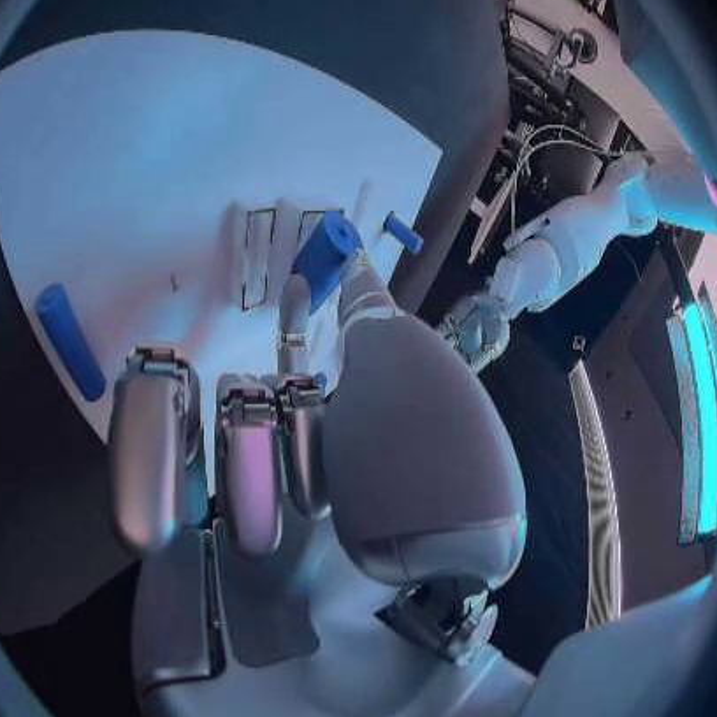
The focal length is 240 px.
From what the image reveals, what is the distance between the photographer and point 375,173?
19.1cm

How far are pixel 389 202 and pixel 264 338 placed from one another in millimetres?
174

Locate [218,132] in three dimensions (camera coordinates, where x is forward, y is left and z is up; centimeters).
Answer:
(7.8, 6.3, 8.5)

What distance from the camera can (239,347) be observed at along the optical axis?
0.177m

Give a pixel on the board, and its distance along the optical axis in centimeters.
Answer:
(146, 160), 5.9 centimeters

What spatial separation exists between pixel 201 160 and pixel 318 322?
0.612 feet

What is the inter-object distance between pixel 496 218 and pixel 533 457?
131.3 cm

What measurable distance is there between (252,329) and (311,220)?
8.6 cm

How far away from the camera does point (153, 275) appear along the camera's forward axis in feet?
0.289

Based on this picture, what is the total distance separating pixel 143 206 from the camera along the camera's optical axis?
67 millimetres

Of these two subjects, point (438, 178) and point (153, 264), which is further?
point (438, 178)

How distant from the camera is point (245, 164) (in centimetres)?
9.9

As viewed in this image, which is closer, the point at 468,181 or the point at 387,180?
the point at 387,180

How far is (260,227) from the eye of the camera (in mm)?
119

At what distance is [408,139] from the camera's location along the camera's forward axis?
19.9 cm

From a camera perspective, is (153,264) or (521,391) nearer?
(153,264)

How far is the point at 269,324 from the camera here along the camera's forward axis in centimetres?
19.4

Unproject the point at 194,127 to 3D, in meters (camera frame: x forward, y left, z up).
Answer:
(0.068, 0.069, 0.081)
